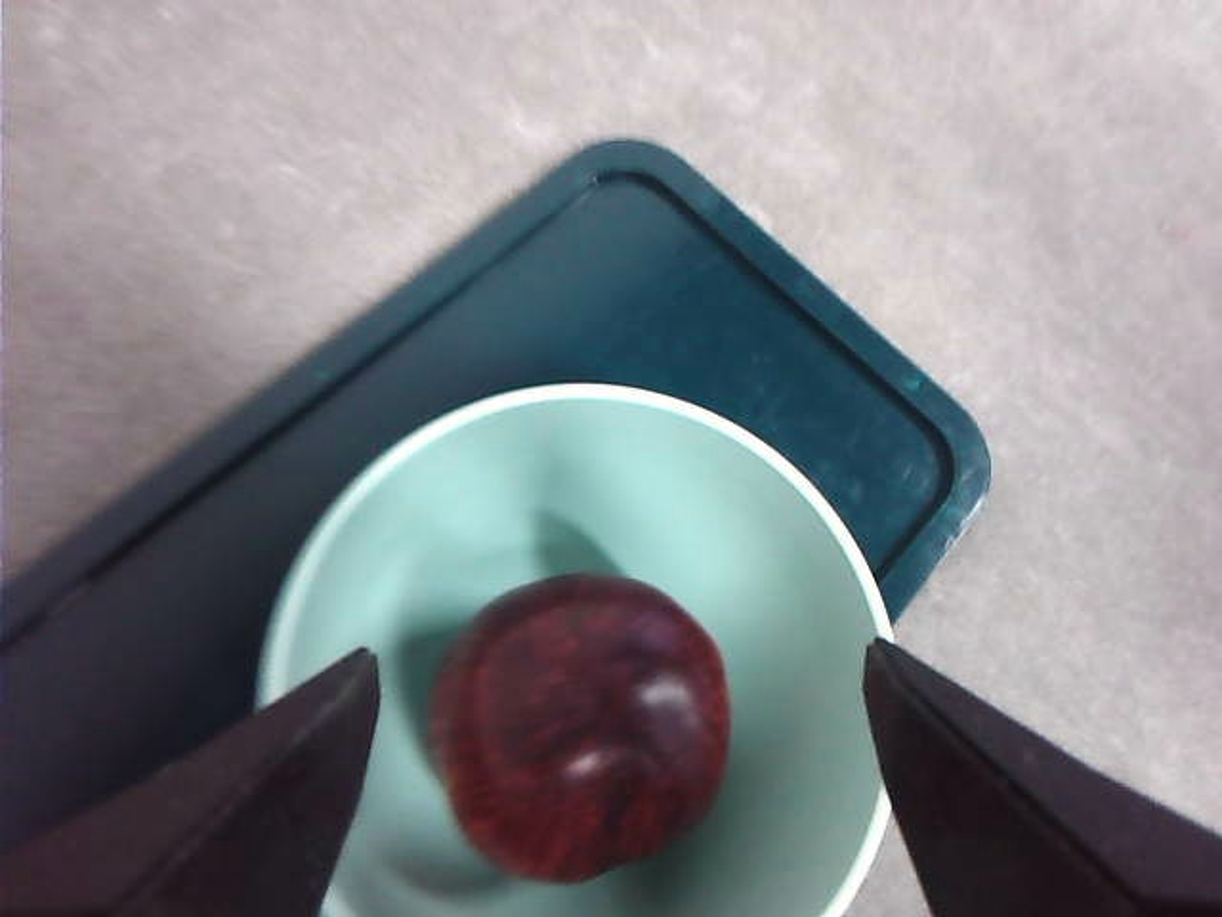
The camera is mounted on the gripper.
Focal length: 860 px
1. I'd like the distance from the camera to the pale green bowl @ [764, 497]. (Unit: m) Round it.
0.20
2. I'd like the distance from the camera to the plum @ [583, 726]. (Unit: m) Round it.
0.16
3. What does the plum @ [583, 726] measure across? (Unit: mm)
60
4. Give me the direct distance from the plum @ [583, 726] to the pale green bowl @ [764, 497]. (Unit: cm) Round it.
7
